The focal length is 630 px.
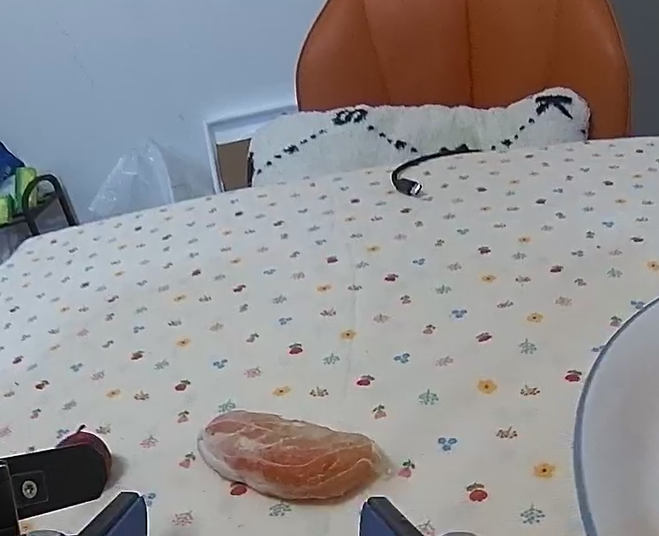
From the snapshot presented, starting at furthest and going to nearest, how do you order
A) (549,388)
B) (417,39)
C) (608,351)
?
1. (417,39)
2. (549,388)
3. (608,351)

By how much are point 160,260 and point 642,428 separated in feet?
1.088

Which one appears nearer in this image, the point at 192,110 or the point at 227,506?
the point at 227,506

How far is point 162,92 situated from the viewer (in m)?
1.684

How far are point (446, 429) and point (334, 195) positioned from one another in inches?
10.30

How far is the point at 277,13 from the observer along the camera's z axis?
5.149ft

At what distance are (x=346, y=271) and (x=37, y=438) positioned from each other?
188mm

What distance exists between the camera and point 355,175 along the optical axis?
492mm

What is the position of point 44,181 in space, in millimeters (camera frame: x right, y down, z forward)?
(-844, -281, 1769)

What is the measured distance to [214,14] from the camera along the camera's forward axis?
5.175ft

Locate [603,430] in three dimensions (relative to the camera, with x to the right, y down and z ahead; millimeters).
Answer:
(81, 45, 169)

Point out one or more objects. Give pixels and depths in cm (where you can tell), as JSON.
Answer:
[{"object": "white bowl", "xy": [651, 339], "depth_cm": 20.2}, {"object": "red fruit", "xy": [94, 440]}]

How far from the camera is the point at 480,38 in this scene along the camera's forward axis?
838 mm

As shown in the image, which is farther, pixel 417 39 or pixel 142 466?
pixel 417 39

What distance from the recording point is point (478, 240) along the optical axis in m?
0.359

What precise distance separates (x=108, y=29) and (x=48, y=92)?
0.272 m

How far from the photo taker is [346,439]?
21.9cm

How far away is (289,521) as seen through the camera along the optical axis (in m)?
0.206
